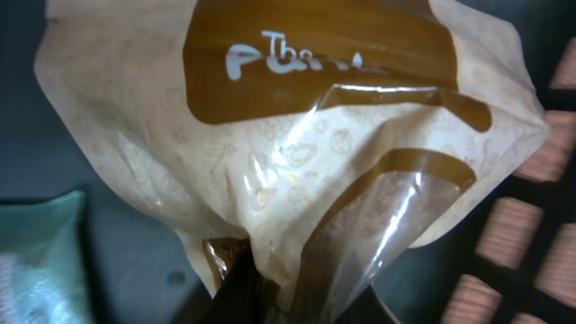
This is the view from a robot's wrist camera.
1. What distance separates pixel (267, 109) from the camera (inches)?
Pixel (267, 109) sits 3.3 in from the camera.
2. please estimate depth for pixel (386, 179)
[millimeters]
The estimated depth of pixel (386, 179) from the camera is 87 mm.
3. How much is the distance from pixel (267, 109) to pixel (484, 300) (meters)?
As the crow flies, pixel (267, 109) to pixel (484, 300) is 0.112 m.
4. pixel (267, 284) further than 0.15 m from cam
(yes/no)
No.
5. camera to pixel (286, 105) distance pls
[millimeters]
The camera is separated from pixel (286, 105) by 85 mm.
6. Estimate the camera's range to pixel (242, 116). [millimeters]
The depth of pixel (242, 116) is 84 mm.
